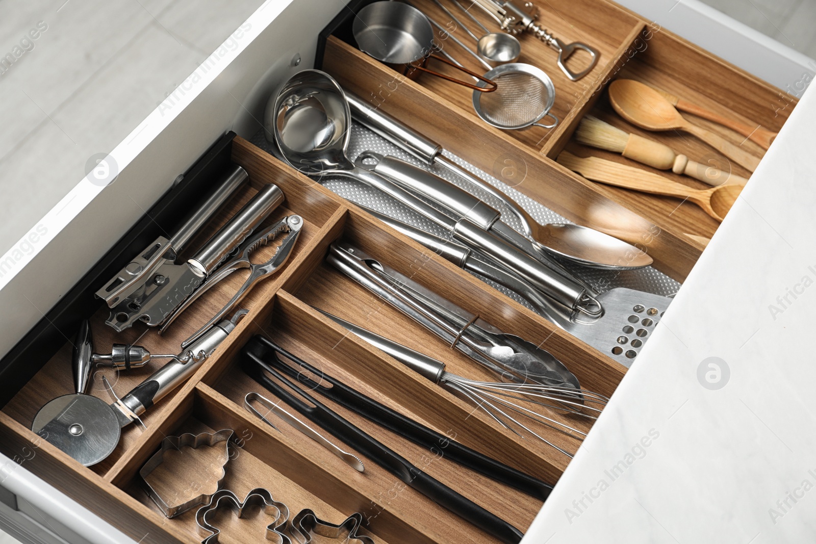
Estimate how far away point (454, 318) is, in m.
0.84
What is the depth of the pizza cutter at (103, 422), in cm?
72.3
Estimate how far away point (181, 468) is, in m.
0.73
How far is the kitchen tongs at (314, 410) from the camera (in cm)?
76.4
